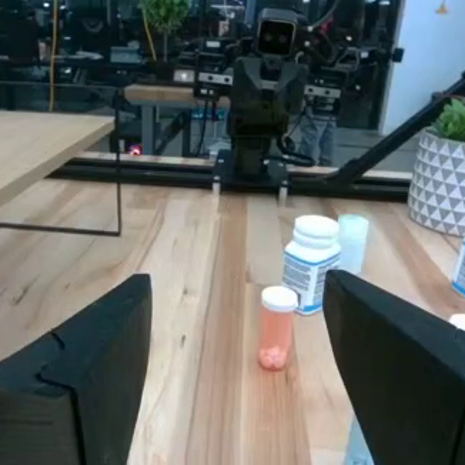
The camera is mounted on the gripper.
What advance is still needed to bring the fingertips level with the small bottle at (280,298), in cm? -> 20.1 cm
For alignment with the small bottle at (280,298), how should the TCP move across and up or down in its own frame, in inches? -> right 2.1 in / down 4.7 in
